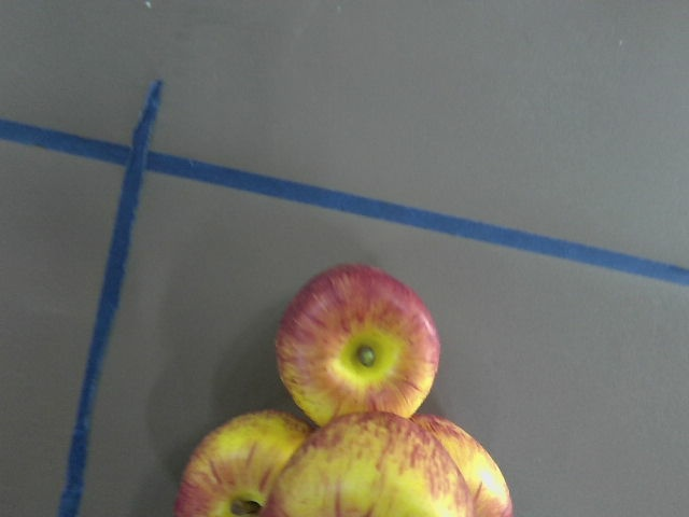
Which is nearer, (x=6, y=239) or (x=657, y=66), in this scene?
(x=6, y=239)

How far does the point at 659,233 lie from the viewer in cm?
27.2

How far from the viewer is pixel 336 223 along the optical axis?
0.845 ft

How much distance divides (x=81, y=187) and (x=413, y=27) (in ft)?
0.617

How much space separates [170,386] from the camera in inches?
9.81

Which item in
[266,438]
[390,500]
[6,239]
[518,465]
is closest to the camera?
[390,500]

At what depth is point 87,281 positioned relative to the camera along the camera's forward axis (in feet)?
0.807

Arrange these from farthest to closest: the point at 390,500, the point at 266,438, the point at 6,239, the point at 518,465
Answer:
the point at 518,465 > the point at 6,239 > the point at 266,438 > the point at 390,500

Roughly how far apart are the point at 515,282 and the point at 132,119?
0.213m

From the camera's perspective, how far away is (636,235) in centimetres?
27.1

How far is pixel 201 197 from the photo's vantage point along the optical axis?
0.825 feet

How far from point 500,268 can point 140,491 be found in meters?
0.215

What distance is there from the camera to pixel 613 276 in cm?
27.0

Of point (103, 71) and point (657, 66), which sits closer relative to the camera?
point (103, 71)

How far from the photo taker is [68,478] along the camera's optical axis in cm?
24.4

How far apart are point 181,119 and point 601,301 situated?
0.240m

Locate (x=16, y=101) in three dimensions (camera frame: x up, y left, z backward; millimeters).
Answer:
(78, 161, -244)

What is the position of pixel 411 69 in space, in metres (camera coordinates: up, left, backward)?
(0.100, -0.035, -0.262)

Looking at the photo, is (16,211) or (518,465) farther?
(518,465)

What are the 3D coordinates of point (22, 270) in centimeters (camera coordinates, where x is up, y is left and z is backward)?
(-0.5, 15.7, -24.3)

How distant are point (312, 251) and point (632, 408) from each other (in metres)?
0.192

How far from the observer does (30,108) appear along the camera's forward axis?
244 mm

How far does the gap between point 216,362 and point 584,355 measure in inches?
7.60
